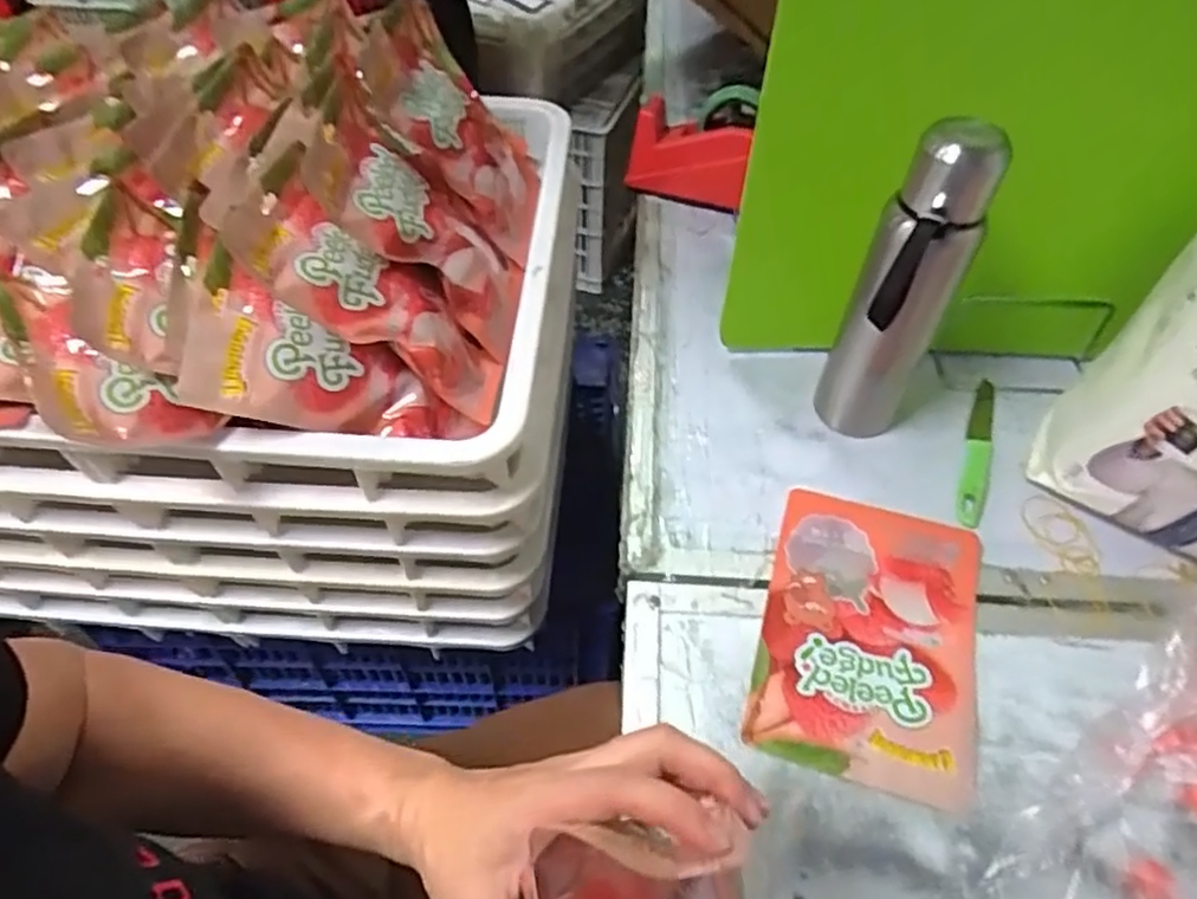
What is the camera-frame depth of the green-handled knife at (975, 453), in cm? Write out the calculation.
Edges: (989, 381), (966, 527)
True size parallel to the image plane ≈ 13.7 cm
Size in the image = √((989 - 966)² + (527 - 381)²) = 148 px
Focal length ≈ 750 px
Distance from the camera = focal length × true size / size in the image = 750 × 13.7 / 148 = 69.4 cm
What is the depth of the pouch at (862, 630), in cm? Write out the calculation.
Edges: (860, 503), (860, 784)
True size parallel to the image plane ≈ 21.5 cm
Size in the image = 784 - 503 = 281 px
Distance from the camera = focal length × true size / size in the image = 750 × 21.5 / 281 = 57.4 cm
